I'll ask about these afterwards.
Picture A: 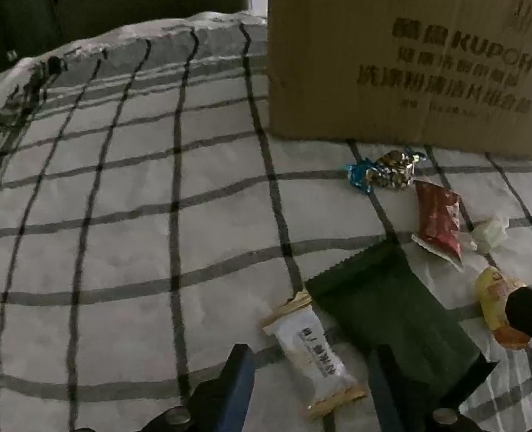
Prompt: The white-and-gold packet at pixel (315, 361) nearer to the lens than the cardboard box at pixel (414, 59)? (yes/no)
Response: Yes

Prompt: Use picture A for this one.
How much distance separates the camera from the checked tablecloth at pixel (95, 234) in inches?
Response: 7.3 inches

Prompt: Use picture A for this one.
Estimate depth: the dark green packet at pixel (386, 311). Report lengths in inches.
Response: 5.6 inches

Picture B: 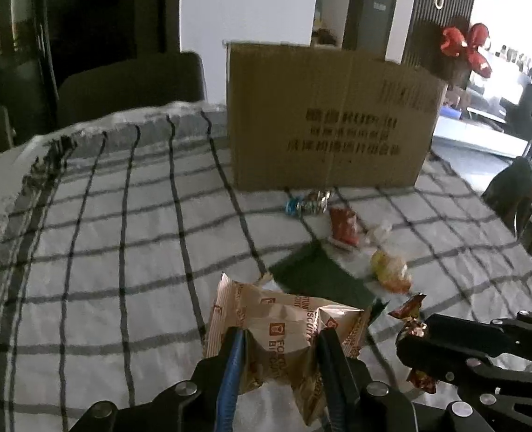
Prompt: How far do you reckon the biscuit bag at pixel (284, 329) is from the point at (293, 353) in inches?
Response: 0.4 inches

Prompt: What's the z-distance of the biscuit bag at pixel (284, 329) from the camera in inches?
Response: 4.5 inches

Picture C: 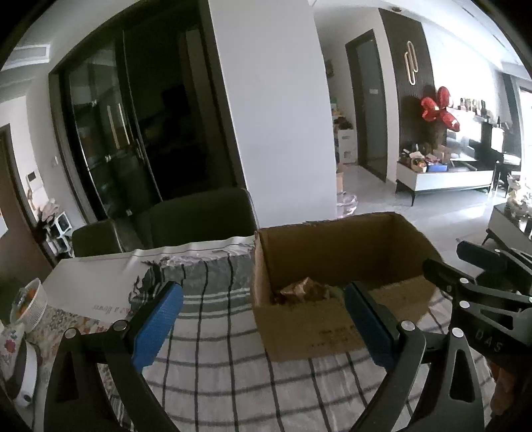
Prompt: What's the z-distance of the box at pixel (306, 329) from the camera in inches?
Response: 7.8 inches

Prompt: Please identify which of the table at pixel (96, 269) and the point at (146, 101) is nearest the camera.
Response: The table at pixel (96, 269)

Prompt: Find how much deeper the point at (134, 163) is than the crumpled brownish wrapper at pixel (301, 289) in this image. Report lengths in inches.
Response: 37.5 inches

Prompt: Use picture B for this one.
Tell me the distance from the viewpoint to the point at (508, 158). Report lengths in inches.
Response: 98.4 inches

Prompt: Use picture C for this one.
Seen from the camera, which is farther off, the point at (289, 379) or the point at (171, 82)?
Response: The point at (171, 82)

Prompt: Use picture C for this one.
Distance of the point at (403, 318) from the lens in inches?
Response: 7.8 inches

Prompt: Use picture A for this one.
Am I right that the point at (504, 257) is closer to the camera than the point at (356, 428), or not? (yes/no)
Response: No

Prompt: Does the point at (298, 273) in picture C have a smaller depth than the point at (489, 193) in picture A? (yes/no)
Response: No

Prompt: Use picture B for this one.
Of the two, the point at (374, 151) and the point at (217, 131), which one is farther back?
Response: The point at (217, 131)

